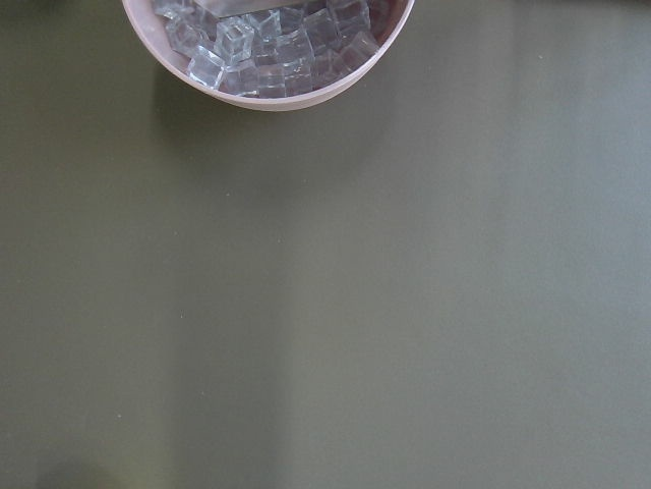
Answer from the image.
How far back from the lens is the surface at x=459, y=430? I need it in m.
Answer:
About 0.382 metres
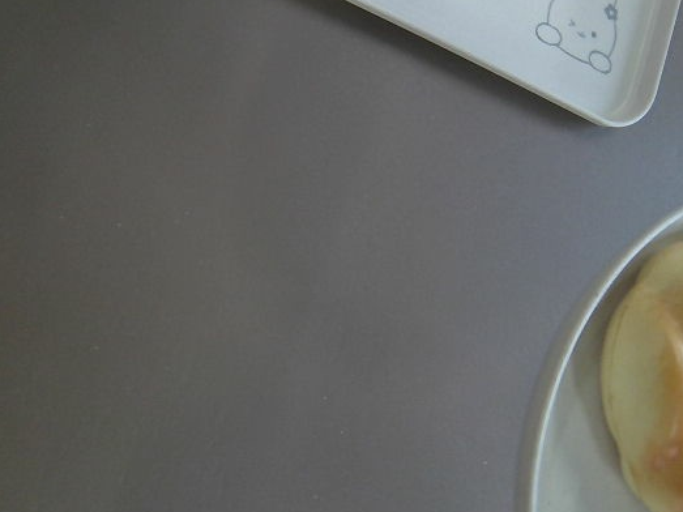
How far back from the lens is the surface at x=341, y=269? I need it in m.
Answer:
About 0.327 metres
